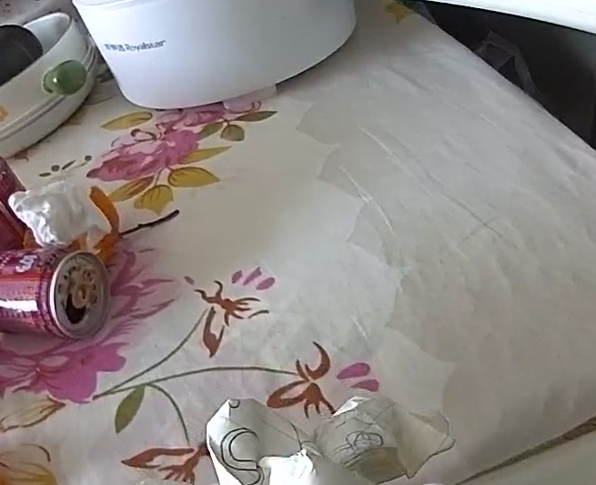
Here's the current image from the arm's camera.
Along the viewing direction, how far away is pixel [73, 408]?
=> 0.27 meters
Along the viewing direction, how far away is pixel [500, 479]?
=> 0.23 meters
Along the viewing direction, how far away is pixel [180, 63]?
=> 0.39 meters
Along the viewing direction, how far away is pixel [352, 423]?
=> 0.12 meters
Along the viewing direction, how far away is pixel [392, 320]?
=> 0.26 meters
